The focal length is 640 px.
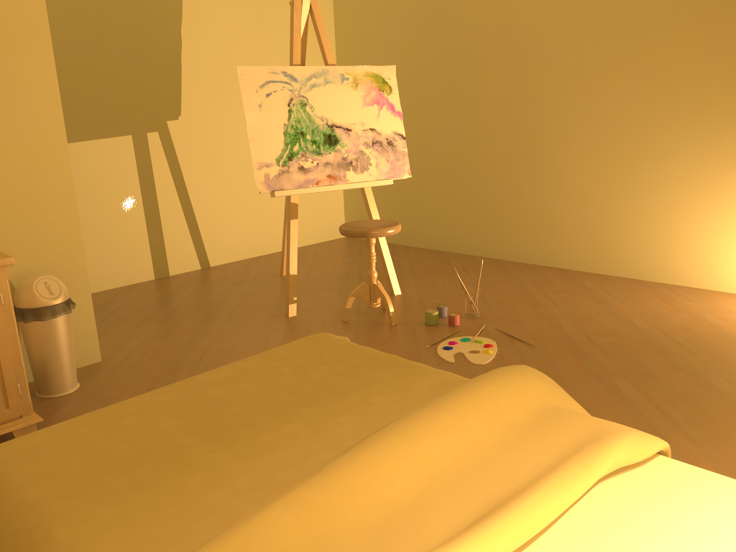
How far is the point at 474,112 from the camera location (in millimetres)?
4886

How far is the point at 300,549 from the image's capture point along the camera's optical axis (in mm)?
1069

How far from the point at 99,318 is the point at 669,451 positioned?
11.2 ft

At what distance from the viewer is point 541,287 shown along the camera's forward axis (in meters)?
4.15

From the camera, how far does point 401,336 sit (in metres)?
3.36

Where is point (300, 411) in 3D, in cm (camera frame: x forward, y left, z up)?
(160, 17, -34)

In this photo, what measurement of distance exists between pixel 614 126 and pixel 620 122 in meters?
0.05

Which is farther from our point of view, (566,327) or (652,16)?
(652,16)

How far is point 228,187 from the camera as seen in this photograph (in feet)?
17.1

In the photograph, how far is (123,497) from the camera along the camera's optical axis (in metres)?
1.26

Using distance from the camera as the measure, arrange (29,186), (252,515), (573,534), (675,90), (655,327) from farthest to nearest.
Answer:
(675,90)
(655,327)
(29,186)
(573,534)
(252,515)

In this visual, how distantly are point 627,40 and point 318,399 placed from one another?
11.2 ft

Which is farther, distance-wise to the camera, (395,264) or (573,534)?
(395,264)

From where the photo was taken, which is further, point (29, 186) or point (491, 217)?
point (491, 217)

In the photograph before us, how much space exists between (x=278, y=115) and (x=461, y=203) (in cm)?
196

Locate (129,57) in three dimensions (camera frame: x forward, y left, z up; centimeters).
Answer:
(448, 168, 153)

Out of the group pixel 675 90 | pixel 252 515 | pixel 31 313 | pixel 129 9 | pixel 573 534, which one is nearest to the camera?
pixel 252 515

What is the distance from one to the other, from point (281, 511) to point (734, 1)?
12.5ft

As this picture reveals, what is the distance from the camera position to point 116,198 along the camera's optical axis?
15.0ft

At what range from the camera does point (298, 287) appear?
14.5ft

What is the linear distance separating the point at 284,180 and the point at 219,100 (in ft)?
5.64

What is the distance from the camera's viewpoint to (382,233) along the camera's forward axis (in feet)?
11.2

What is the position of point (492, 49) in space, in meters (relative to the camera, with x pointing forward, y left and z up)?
(4.66, -0.91, 1.66)
